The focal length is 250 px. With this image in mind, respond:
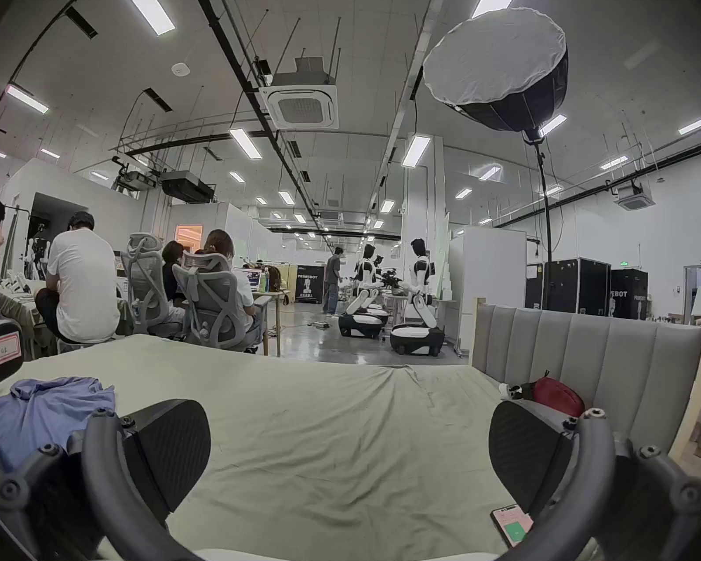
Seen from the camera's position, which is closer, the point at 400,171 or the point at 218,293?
the point at 218,293

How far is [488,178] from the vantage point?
6362 mm

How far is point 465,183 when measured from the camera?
657.7 cm

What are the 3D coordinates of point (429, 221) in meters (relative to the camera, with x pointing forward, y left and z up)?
(6.135, -2.039, 1.524)

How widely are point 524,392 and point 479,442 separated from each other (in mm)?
240

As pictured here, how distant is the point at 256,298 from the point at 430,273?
2.22 m

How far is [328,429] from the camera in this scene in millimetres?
621

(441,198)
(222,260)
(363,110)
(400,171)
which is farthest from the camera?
(400,171)

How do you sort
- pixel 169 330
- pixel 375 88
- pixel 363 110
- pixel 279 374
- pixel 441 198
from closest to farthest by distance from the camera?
pixel 279 374, pixel 169 330, pixel 375 88, pixel 363 110, pixel 441 198

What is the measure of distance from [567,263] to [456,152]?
4.73m

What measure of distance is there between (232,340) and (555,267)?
4.76 metres

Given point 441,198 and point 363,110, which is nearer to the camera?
point 363,110

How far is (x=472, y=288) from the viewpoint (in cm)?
312.9

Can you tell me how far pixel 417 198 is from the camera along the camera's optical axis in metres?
6.20

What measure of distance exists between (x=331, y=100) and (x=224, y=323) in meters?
2.99

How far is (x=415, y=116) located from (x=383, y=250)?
4.11m

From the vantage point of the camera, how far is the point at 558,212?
5294mm

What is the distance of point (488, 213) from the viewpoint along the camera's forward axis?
6.92m

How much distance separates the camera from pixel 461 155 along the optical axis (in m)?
6.29

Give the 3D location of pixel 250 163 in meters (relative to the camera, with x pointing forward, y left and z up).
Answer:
(6.657, 3.033, 3.534)

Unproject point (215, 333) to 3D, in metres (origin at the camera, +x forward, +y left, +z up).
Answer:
(1.508, 0.912, -0.360)

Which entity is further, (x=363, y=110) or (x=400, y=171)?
(x=400, y=171)

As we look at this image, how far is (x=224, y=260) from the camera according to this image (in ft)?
4.53
